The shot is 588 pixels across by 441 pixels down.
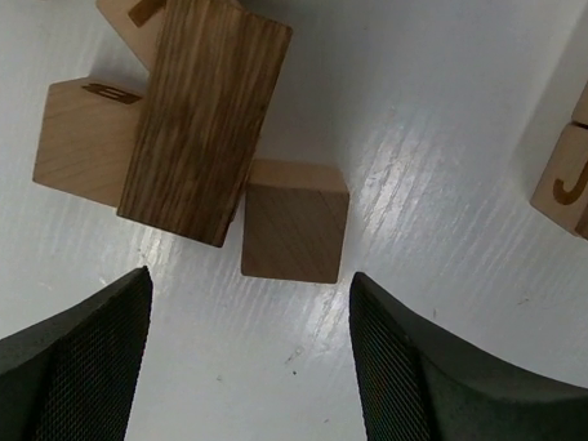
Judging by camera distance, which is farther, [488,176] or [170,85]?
[488,176]

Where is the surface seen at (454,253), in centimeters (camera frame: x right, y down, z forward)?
(5.8, 1.2, 18.5)

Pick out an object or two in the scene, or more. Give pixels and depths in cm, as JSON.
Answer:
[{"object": "scattered wood blocks", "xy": [203, 114], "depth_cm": 12.3}, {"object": "plain cube", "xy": [295, 221], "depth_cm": 14.9}, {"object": "white tabletop", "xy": [424, 101], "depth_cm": 16.6}]

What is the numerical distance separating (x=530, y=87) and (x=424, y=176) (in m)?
0.04

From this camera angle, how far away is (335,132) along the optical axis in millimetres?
169

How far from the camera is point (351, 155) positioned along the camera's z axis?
0.17 meters

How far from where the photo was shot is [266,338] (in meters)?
0.20

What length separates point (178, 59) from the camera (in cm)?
11.9

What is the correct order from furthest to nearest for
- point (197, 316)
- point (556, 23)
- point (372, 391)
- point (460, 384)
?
1. point (197, 316)
2. point (556, 23)
3. point (372, 391)
4. point (460, 384)

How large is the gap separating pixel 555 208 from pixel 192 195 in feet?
0.38

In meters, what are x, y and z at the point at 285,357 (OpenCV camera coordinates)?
(-0.003, 0.054, 0.200)

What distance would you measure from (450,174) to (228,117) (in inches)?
3.42

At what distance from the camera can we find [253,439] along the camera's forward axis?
214 mm

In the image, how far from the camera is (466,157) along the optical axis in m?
0.17

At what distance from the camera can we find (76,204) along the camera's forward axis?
0.18 m

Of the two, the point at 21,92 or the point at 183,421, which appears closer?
the point at 21,92

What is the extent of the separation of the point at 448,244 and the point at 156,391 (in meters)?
0.13

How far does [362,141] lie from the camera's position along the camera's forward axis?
17.1 centimetres
